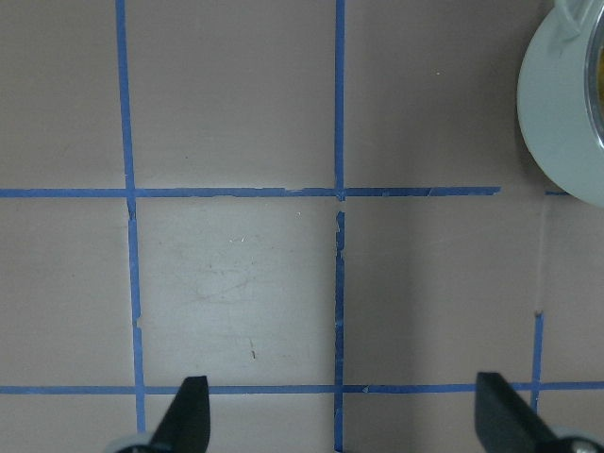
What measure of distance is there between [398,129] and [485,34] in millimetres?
139

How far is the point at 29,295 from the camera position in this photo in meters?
0.512

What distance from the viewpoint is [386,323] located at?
52.1 centimetres

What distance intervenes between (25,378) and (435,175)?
21.45 inches

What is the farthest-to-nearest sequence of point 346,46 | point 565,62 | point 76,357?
point 76,357 > point 346,46 > point 565,62

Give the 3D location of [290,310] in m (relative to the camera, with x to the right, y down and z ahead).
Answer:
(-0.019, 0.100, 0.517)

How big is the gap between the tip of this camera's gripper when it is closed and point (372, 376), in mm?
395

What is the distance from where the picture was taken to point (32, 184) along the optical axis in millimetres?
495

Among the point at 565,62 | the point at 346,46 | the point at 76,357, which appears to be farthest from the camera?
the point at 76,357

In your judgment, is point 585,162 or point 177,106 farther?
point 177,106

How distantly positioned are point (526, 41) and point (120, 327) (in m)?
0.567

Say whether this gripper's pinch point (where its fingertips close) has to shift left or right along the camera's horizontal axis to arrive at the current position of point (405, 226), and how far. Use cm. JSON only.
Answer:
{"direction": "right", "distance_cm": 10.3}

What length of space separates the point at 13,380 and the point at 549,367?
0.651 metres

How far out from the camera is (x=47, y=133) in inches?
19.21

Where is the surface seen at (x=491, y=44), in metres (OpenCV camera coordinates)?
(0.204, -0.199, 0.480)

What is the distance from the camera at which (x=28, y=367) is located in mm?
524

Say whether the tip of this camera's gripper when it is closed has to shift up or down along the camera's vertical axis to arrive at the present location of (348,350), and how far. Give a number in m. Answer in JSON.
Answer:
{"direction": "down", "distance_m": 0.092}

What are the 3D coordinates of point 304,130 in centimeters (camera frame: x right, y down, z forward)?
(-0.2, -10.7, 49.1)

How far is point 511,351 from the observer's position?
0.527 metres

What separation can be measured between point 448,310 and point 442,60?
287mm

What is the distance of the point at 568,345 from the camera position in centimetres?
52.7

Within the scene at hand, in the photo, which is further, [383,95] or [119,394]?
[119,394]

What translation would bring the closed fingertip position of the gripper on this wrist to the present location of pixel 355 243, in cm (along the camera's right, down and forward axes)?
(4.5, -3.7, 34.7)

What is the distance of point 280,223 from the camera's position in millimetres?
503

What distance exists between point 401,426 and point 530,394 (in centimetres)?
16.3

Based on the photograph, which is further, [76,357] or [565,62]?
[76,357]

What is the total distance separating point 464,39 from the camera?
0.479m
